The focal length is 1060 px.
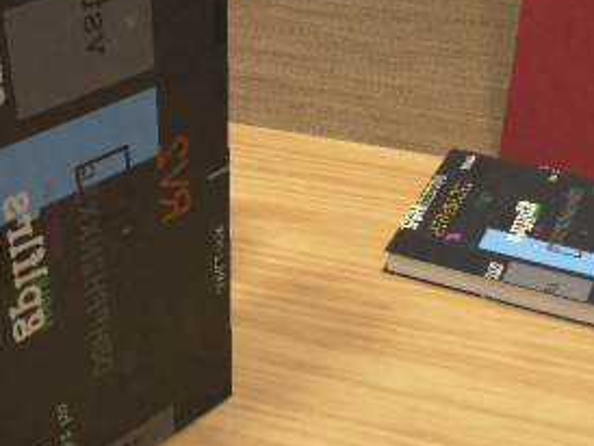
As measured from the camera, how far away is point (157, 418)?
0.433 meters

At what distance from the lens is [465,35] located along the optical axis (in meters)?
2.554

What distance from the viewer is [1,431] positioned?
36.7 centimetres

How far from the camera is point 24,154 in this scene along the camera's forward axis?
327 mm

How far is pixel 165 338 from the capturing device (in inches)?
16.39

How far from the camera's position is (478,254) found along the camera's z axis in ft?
1.783

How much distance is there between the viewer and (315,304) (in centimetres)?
52.7

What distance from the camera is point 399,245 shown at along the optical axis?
54.8cm

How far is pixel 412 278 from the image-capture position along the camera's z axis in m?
0.546
